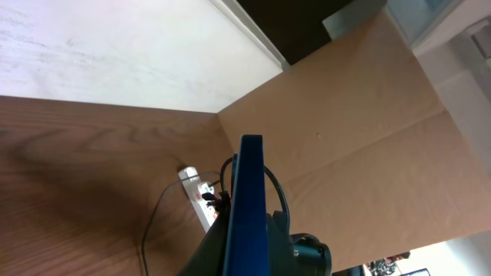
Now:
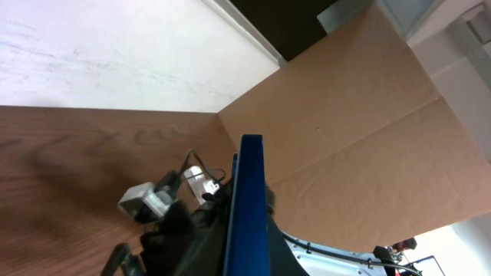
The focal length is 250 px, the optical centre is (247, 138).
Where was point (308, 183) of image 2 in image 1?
[305, 190]
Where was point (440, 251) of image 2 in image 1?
[434, 264]
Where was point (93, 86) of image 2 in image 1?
[88, 79]
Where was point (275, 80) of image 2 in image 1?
[277, 83]
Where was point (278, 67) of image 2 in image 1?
[280, 70]
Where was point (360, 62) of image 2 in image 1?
[364, 70]
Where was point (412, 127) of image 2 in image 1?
[414, 139]
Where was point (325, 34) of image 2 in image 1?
[330, 40]
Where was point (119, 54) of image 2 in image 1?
[116, 48]
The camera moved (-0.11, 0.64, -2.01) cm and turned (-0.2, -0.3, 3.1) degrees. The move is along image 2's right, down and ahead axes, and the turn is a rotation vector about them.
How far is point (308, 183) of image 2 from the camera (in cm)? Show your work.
Match in image 1: (305, 190)
Lens distortion: small
Without the rotation = (305, 190) rotated by (0.2, 0.3, -3.1) degrees = (309, 186)
Parallax in y = 186 - 183 = 3 px, too small to triangulate
Depth ~ 102.3 cm
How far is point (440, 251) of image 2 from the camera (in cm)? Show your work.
Match in image 1: (434, 264)
Lens distortion: small
Without the rotation = (434, 264) rotated by (0.2, 0.3, -3.1) degrees = (442, 253)
Parallax in x = 442 - 440 = 2 px, too small to triangulate
Depth ~ 242.1 cm
